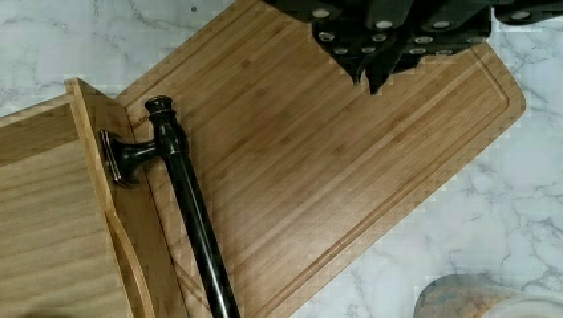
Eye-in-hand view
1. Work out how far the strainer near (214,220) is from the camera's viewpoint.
no strainer in view
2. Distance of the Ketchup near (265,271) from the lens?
Ketchup not visible
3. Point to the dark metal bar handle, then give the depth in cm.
(189,199), 36.0 cm
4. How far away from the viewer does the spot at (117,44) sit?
about 47.9 cm
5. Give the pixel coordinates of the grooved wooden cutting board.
(319,153)
